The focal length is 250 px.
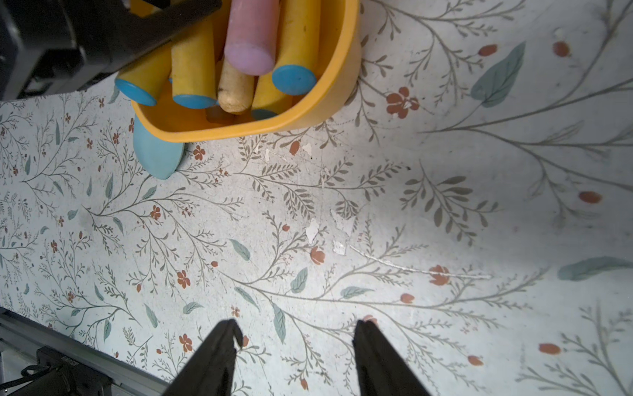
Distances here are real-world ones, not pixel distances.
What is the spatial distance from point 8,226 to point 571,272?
0.753 m

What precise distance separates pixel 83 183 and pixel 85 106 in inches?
3.73

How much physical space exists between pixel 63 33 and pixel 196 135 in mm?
69

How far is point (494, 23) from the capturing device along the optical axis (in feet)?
0.477

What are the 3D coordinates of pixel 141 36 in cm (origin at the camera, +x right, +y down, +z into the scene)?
(-7.9, -6.8, 10.4)

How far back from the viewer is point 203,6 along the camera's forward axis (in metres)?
0.133

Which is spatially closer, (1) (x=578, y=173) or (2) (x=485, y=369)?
(1) (x=578, y=173)

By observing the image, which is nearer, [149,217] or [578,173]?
[578,173]

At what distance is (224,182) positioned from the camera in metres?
0.223

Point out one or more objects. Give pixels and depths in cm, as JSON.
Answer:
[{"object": "table", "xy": [452, 204], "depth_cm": 16.0}]

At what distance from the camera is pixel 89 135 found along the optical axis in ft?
0.985

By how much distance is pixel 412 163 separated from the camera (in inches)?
6.54

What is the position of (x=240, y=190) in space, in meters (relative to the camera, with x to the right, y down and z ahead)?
(-0.068, -0.007, 0.218)

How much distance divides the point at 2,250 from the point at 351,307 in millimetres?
675

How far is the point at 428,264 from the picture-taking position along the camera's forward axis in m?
0.167

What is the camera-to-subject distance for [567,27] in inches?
5.36

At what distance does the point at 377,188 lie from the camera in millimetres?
175

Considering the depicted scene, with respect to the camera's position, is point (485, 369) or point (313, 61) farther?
point (485, 369)
